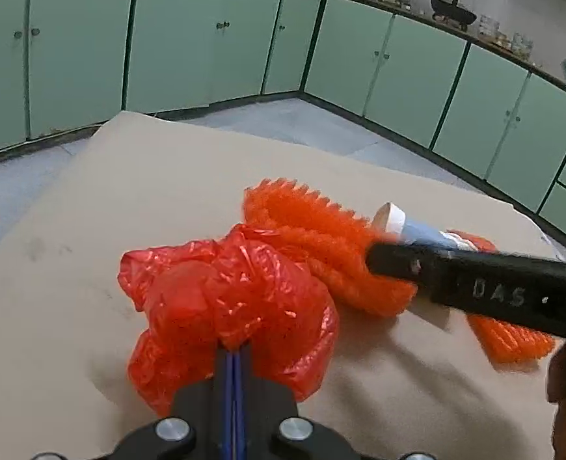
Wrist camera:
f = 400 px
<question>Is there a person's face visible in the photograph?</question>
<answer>No, none is visible.</answer>
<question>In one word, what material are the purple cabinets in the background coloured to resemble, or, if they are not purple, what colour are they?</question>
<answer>Green</answer>
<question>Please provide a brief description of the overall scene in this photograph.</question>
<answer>A dark gripper is positioned at a crinkled red plastic item on a beige surface. Behind it lie fuzzy orange objects and a light blue and white item. Pale green cabinets line the background, with assorted items resting on top of them at the upper right.</answer>
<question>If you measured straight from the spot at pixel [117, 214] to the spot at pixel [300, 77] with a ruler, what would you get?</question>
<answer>2405 millimetres</answer>
